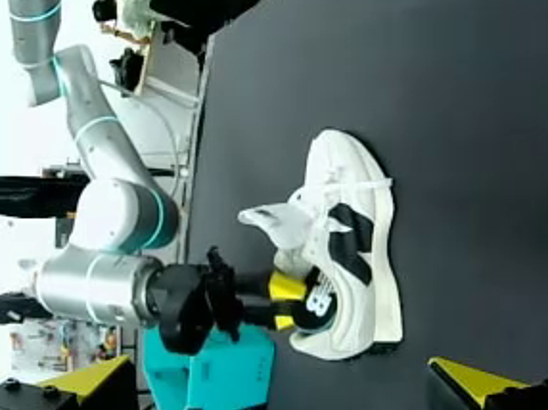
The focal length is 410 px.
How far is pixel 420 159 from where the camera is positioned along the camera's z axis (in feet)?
1.436

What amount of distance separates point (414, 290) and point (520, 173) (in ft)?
0.584

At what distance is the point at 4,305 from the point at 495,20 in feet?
9.861

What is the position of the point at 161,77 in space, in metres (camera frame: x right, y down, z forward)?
(-0.945, -1.075, 3.208)

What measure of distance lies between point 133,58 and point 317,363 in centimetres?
271.7

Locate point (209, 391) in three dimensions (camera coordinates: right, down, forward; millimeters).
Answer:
(-112, 322, 642)

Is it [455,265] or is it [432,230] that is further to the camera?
[432,230]

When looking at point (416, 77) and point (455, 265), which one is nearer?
point (455, 265)

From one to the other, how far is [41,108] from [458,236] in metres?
3.356

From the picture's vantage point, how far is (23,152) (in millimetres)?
2863

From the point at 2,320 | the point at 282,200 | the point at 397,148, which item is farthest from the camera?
the point at 2,320

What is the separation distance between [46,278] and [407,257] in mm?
475

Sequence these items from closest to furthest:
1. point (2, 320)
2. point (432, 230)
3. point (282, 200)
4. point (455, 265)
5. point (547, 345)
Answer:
point (547, 345)
point (455, 265)
point (432, 230)
point (282, 200)
point (2, 320)

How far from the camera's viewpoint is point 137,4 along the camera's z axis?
88.62 inches

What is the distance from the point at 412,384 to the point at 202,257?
743 mm

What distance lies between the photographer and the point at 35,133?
2878mm

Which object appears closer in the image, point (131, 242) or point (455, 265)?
point (455, 265)

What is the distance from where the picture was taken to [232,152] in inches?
36.66

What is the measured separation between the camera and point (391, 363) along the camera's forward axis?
448 mm

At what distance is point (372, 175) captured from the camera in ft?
1.565

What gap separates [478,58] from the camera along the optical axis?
36.8 cm

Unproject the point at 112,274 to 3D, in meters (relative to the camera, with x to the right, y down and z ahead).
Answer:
(-0.206, 0.088, 0.480)

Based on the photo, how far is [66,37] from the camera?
112.19 inches
